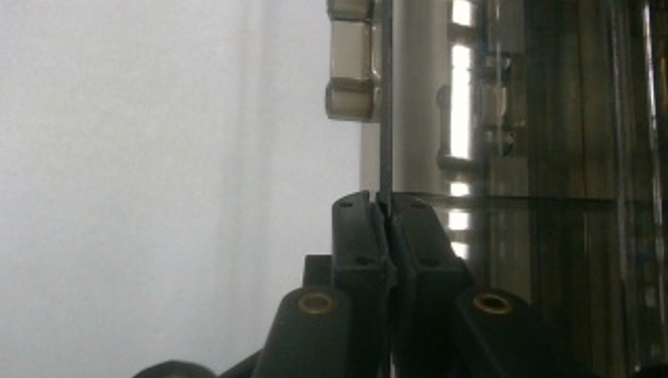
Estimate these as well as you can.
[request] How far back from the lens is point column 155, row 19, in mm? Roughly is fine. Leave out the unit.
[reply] 198
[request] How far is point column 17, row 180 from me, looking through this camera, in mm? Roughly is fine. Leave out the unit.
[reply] 184
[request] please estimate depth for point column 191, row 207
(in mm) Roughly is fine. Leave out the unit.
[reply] 189
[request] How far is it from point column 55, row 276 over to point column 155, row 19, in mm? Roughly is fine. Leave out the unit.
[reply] 115
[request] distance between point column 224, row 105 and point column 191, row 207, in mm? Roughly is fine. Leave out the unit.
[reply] 46
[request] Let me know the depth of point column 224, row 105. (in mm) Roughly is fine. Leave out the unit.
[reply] 196
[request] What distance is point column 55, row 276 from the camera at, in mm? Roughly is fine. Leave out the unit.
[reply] 180
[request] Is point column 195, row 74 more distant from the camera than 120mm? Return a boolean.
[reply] true
